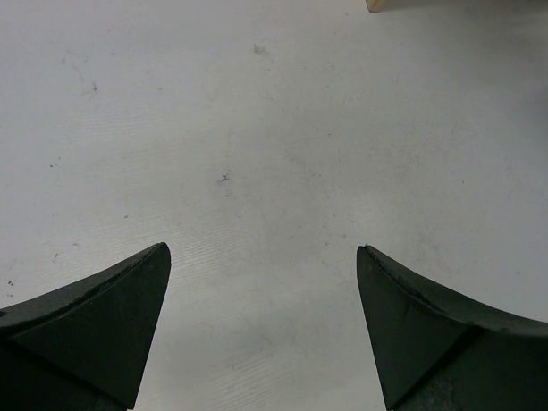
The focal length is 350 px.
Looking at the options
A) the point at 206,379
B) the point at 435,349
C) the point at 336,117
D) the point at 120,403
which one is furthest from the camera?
the point at 336,117

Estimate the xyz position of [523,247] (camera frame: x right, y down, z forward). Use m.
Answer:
(0.321, 0.055, 0.444)

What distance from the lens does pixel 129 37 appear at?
39.6 cm

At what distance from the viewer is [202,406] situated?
0.324m

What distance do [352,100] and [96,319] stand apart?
41.2cm

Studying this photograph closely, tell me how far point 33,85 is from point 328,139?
1.054ft

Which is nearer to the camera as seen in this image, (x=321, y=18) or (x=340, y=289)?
(x=340, y=289)

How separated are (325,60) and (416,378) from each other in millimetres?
427

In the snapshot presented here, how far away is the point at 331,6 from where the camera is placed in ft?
1.540

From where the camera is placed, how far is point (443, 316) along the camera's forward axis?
2.91 inches

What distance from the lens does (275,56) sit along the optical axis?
432 millimetres

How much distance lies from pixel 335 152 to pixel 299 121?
0.056 meters

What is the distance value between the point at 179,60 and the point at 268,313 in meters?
0.298

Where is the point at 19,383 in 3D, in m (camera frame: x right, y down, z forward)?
(-0.046, 0.033, 0.063)

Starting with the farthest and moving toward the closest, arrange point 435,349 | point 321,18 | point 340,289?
point 321,18 > point 340,289 > point 435,349

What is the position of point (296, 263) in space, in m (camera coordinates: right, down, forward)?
(0.024, 0.062, 0.376)

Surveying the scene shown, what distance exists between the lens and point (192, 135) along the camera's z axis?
15.15 inches

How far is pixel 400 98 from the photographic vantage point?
1.500 feet

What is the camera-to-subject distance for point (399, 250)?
405 mm

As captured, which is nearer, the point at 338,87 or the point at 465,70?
the point at 338,87

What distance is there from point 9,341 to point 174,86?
0.374 metres

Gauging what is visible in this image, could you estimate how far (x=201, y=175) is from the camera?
1.234ft
